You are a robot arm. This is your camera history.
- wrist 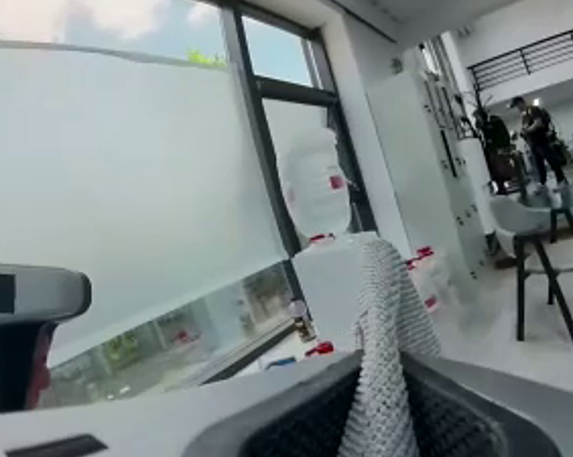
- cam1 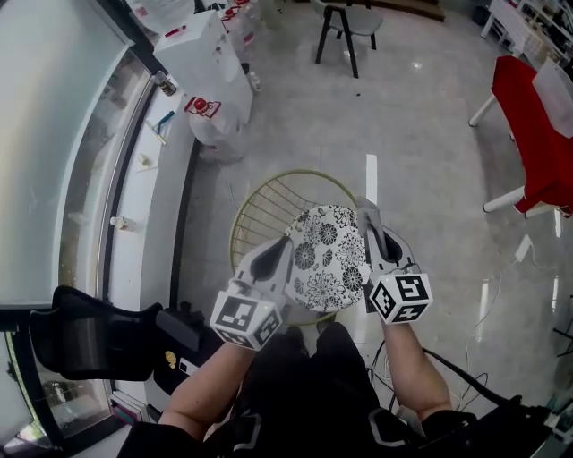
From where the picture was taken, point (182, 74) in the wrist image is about 5.3 feet away.
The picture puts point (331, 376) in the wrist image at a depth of 0.2 feet.
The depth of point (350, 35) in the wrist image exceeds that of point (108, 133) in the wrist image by 3.1 feet.
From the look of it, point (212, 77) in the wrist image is 5.7 feet from the camera.
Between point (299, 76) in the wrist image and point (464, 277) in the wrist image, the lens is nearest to point (464, 277) in the wrist image.
